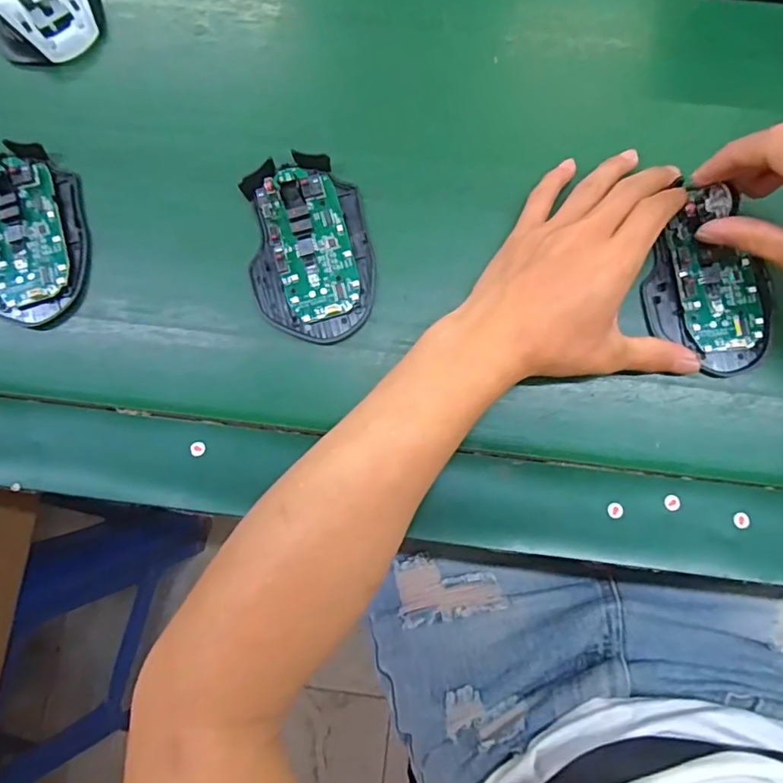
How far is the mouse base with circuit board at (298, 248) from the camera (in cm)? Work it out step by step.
Edges: (296, 151), (321, 345)
Actual span ≈ 11.9 cm
Span in the image = √((321 - 296)² + (345 - 151)²) = 196 px
Focal length ≈ 560 px
Depth = focal length · actual span / span in the image = 560 · 11.9 / 196 = 34.0 cm
